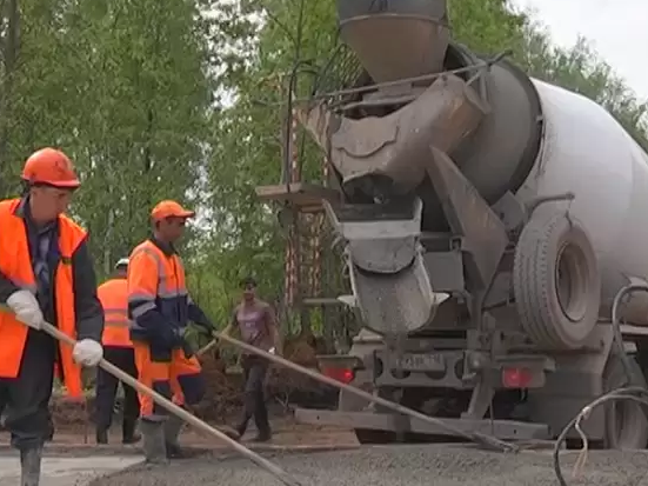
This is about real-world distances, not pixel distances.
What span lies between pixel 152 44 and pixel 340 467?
14.3m

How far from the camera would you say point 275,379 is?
15090 mm

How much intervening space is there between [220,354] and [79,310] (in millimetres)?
10547

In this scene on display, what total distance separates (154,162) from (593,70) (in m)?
26.7

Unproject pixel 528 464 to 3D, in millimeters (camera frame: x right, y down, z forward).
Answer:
(1229, 1328, 7501)

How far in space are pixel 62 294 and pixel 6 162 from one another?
39.8 ft

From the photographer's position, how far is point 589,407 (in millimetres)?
5069

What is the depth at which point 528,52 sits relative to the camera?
32.9m

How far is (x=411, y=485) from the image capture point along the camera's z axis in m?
6.78

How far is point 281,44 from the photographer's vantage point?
1877cm

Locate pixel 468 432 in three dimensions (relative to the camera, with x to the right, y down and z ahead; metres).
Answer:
(0.98, 1.29, 8.47)

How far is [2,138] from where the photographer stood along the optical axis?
53.9 feet

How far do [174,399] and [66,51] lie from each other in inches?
360

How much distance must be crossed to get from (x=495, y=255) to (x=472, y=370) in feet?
2.74

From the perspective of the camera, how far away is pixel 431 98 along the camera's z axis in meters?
8.55

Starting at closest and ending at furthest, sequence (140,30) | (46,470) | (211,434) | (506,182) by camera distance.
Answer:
(211,434) < (46,470) < (506,182) < (140,30)

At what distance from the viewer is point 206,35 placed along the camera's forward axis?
21.1m

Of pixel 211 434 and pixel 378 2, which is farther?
pixel 378 2

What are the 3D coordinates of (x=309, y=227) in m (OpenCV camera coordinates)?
(-0.11, -0.12, 9.70)

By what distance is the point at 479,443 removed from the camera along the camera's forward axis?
847 centimetres

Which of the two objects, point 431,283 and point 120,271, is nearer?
point 431,283

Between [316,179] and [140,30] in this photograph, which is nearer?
[316,179]

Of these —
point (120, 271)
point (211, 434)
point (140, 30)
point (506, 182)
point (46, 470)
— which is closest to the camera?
point (211, 434)
